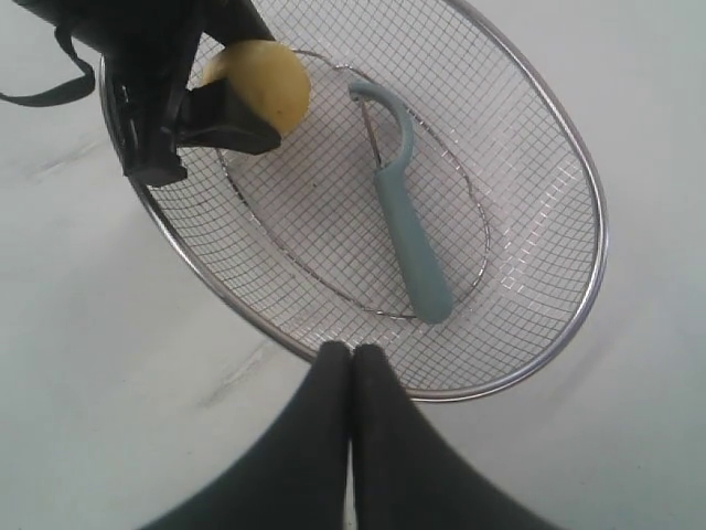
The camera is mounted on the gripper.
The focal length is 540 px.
(1) how far the spot at pixel (105, 152) from the spot at pixel (218, 168)
[a] 16.2 cm
[b] 7.5 cm
Solution: b
(2) how far the spot at pixel (650, 468) from the spot at pixel (235, 509)
[a] 60.4 cm
[b] 18.4 cm
[c] 10.1 cm
[d] 33.3 cm
Solution: d
(3) how far the spot at pixel (292, 161) from the spot at pixel (588, 119)
[a] 19.9 cm
[b] 13.9 cm
[c] 9.7 cm
Solution: a
(4) What is the depth value of the spot at pixel (235, 509)?
[a] 6.4 cm
[b] 3.4 cm
[c] 1.9 cm
[d] 11.9 cm
Solution: a
(5) How much distance separates the camera from the spot at pixel (588, 119)?
[a] 70.0 cm
[b] 19.1 cm
[c] 36.6 cm
Solution: c
(6) Can you tell how far the spot at pixel (218, 168) is from the camera?
[a] 7.8 cm
[b] 35.0 cm
[c] 74.5 cm
[d] 16.5 cm
Solution: b
(7) What is the depth value of the spot at pixel (650, 468)?
[a] 52.4 cm
[b] 85.6 cm
[c] 32.0 cm
[d] 19.6 cm
Solution: c
(8) Tell me how far into the scene the spot at pixel (292, 161) sits, measured from the camera.
[a] 19.5 cm
[b] 64.0 cm
[c] 35.3 cm
Solution: c
